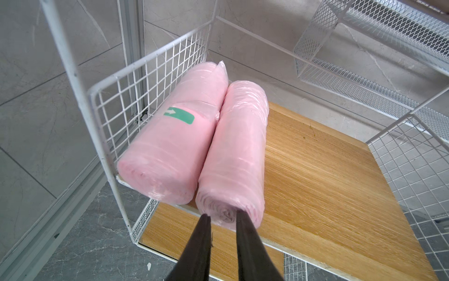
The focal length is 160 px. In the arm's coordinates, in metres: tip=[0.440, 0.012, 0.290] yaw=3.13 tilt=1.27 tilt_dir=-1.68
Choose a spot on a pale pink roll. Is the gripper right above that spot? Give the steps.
Pale pink roll: at (231, 177)
Going straight down, the gripper lands at: (224, 223)
Offset right in the picture ≈ -0.002 m
Offset up in the picture ≈ 0.016 m
Picture right, in the arm's axes = (cos(yaw), sin(yaw)) = (cos(3.13), sin(3.13)) = (-1.000, 0.012)
Picture up, in the arm's axes = (-sin(yaw), cos(yaw)) = (-0.012, -1.000)
Move = offset right × picture right + offset up × picture up = -0.002 × (-1.000, 0.012) + 0.016 × (-0.012, -1.000) = (0.002, -0.016) m
Target = tip + move = (0.440, 0.012) + (0.002, -0.016) = (0.442, -0.004) m
Distance to move = √(0.002² + (-0.016)²) = 0.016 m
Lined up (within 0.02 m)? 0.016 < 0.02, so yes
